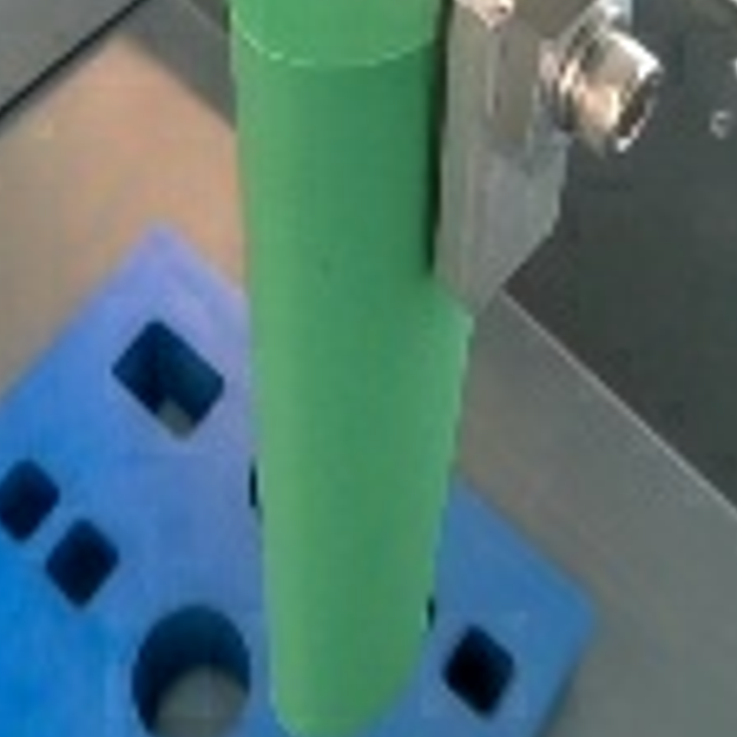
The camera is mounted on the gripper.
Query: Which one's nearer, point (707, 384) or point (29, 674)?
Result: The closer one is point (29, 674).
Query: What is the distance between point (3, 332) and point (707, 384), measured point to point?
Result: approx 329 mm
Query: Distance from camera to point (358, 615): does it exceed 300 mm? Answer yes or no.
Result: no
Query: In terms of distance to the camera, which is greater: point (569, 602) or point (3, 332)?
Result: Probably point (3, 332).
